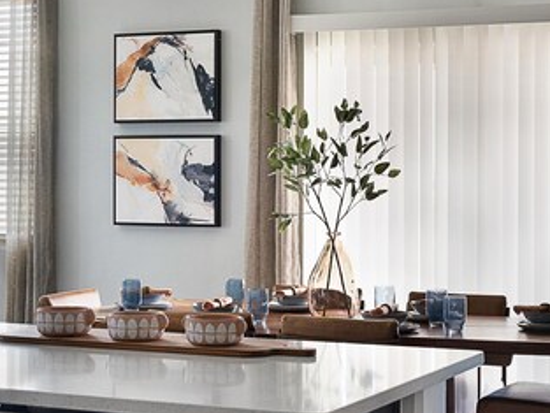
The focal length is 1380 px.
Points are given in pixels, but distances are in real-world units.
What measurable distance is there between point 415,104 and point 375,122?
0.76 ft

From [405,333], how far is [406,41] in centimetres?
231

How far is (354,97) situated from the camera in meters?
7.12

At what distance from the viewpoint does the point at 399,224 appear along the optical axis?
701 cm

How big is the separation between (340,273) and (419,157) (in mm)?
1628

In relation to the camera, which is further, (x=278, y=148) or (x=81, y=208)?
(x=81, y=208)

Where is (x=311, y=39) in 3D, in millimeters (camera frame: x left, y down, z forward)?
(-193, -871, 7195)

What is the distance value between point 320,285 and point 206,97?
6.56ft

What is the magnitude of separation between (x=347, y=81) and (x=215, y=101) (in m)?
0.75

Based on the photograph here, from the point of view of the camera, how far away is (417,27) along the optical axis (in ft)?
22.7

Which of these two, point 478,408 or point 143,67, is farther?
point 143,67

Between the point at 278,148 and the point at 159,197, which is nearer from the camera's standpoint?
the point at 278,148

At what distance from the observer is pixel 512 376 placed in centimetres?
686

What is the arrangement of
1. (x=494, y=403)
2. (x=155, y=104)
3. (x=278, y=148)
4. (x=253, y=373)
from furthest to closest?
(x=155, y=104)
(x=278, y=148)
(x=494, y=403)
(x=253, y=373)

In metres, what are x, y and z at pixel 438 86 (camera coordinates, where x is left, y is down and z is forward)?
(-0.82, -0.60, 6.92)

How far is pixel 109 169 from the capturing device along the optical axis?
7761 millimetres

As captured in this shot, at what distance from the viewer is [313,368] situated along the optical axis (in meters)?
3.39

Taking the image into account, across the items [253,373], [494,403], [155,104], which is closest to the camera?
[253,373]

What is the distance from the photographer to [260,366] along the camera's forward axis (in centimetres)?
340

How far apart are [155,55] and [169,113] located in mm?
332

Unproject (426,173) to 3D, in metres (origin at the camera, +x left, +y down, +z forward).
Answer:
(-0.76, -0.17, 6.95)

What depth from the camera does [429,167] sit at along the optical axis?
6943mm

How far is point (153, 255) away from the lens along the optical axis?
7638mm
